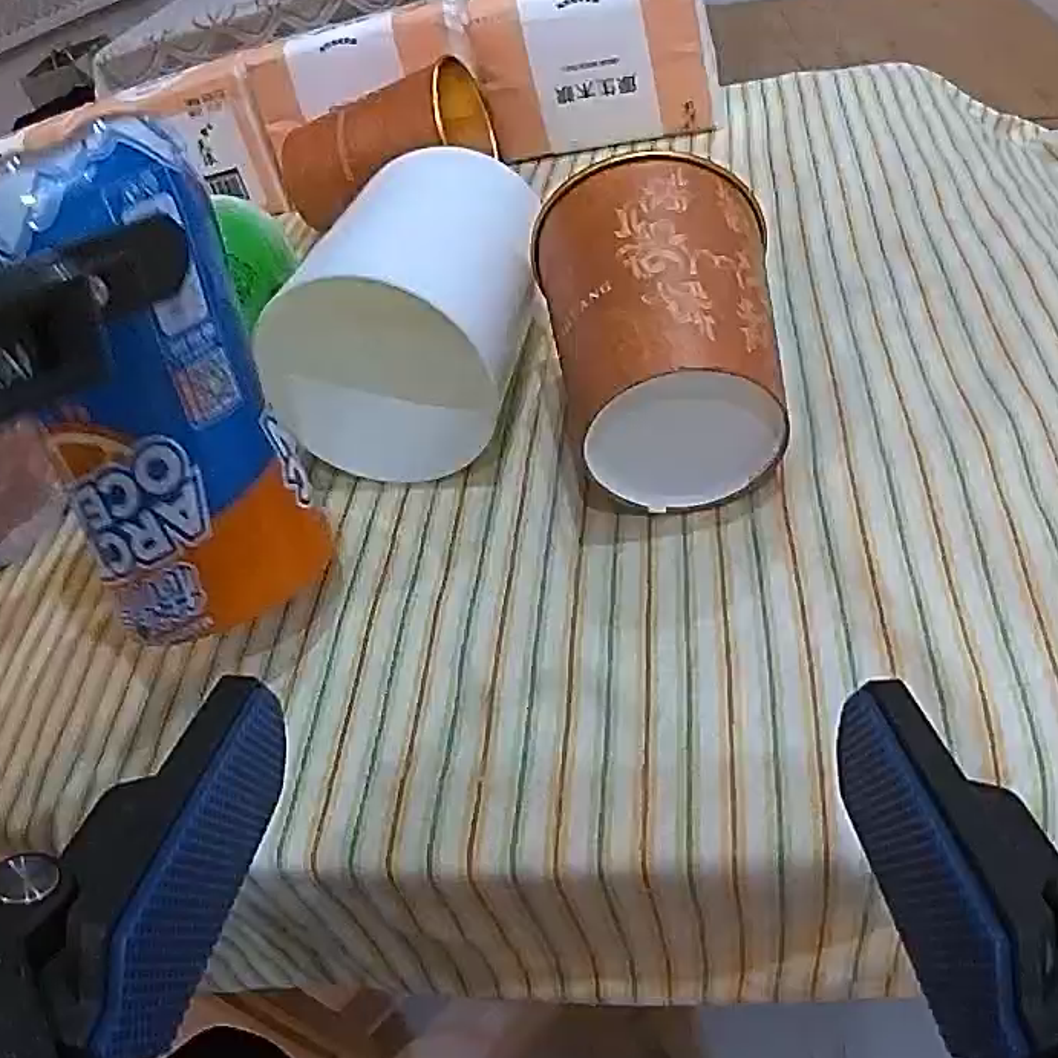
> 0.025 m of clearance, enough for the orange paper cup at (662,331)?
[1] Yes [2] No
2
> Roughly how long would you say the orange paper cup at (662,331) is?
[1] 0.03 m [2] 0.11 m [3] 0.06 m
2
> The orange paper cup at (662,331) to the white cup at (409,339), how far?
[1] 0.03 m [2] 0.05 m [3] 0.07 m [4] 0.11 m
3
